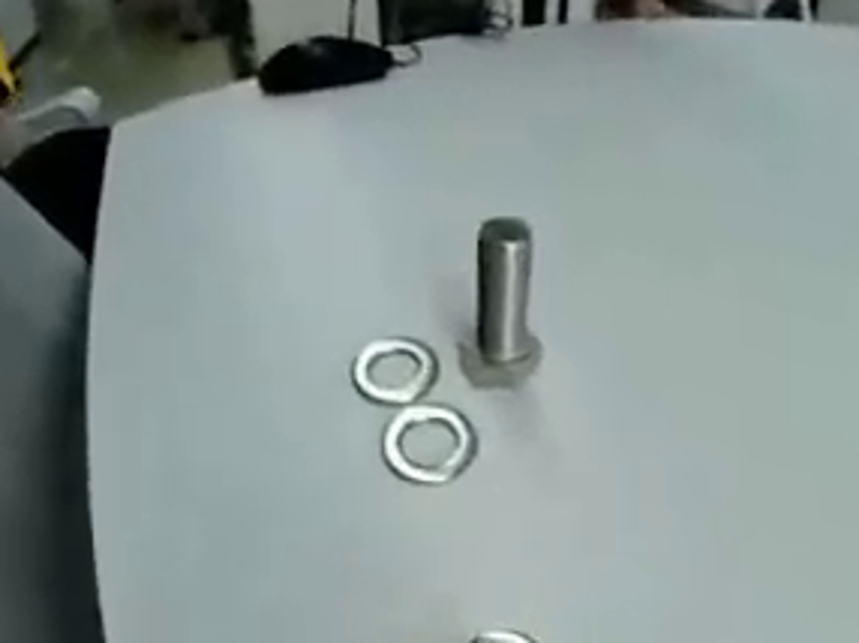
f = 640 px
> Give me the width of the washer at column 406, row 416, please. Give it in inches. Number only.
1.4
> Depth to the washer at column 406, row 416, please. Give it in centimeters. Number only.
24.9
